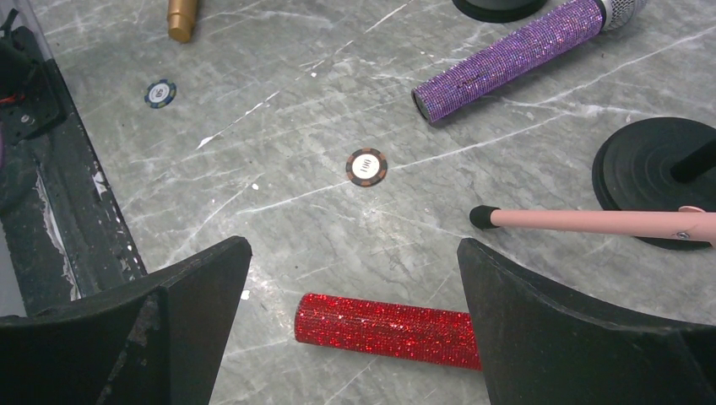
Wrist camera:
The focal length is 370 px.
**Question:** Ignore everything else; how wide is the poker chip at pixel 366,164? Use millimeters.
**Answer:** I'd put it at 40 millimeters.

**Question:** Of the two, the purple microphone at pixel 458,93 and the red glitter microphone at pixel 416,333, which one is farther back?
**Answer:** The purple microphone is more distant.

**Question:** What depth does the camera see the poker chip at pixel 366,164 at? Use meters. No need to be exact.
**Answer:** Around 0.36 meters.

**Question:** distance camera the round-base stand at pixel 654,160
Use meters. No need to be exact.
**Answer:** Around 0.30 meters.

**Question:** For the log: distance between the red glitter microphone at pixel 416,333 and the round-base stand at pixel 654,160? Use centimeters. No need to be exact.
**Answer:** My estimate is 24 centimeters.

